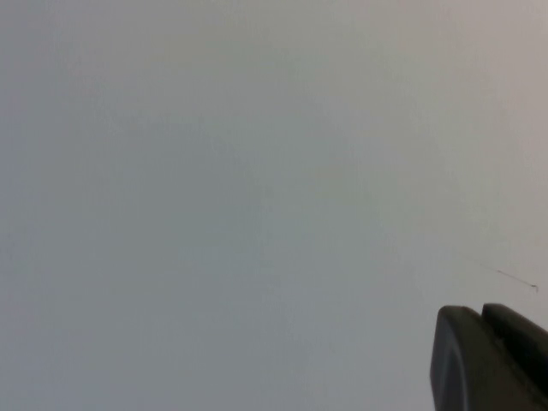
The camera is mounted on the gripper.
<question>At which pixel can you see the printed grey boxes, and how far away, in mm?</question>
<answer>not in this picture</answer>
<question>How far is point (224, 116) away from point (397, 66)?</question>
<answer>94 mm</answer>
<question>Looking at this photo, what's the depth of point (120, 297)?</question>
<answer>280 mm</answer>
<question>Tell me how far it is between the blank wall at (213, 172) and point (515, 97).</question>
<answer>164 mm</answer>
